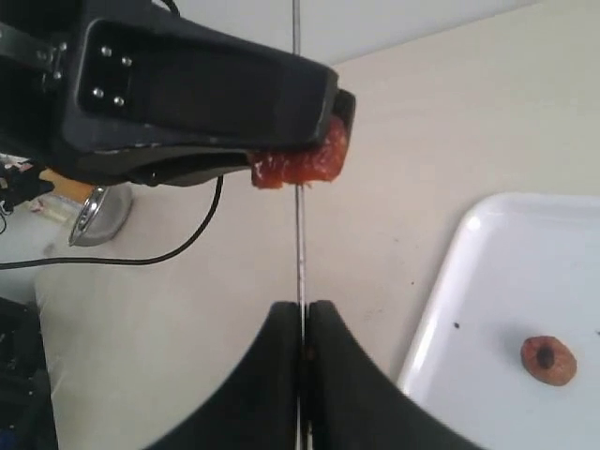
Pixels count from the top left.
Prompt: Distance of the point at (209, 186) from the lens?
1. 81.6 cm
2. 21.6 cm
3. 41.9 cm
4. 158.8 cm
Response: 1. 81.6 cm

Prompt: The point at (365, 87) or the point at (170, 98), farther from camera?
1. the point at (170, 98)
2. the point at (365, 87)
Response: 2. the point at (365, 87)

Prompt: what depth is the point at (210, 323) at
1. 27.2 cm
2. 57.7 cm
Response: 2. 57.7 cm

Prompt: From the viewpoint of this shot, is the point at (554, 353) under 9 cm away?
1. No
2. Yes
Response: 1. No

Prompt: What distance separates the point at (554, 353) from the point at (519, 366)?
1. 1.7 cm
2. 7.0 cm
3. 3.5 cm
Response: 3. 3.5 cm

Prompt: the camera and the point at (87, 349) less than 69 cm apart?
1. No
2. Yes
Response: 1. No

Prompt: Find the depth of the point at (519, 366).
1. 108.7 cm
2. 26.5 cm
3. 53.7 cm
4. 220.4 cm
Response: 2. 26.5 cm

